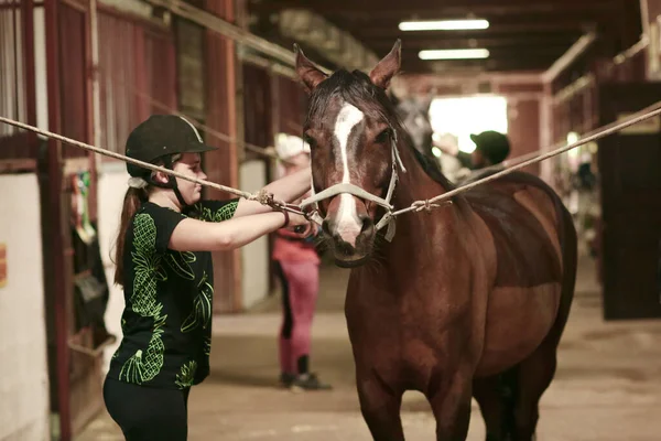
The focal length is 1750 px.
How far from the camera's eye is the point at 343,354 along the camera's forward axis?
13685mm

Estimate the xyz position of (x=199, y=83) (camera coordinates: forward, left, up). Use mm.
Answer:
(17435, 1303, 1369)

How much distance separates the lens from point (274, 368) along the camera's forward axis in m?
12.9

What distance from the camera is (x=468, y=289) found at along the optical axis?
594 cm

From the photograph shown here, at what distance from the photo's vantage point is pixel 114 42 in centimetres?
1225

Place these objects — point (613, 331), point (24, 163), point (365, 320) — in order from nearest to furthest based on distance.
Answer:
point (365, 320) → point (24, 163) → point (613, 331)

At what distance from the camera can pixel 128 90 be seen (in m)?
12.8

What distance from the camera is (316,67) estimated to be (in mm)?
5667

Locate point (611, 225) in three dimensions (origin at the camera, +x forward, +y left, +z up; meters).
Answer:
(16.08, -2.59, -0.05)

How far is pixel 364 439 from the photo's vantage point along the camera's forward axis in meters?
9.15

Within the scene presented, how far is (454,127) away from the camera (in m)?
53.2

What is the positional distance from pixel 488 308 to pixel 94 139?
172 inches

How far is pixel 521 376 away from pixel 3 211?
96.4 inches

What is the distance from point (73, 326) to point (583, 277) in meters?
14.2

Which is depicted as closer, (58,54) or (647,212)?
(58,54)

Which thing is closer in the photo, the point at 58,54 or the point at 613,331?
the point at 58,54

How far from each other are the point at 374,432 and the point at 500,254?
0.99 metres

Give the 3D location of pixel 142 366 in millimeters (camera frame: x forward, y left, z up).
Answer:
(5032, 541, -421)

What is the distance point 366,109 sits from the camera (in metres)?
5.16

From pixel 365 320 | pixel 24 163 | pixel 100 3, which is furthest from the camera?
pixel 100 3

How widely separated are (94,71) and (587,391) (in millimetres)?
3674

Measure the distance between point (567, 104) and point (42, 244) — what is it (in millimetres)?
36361
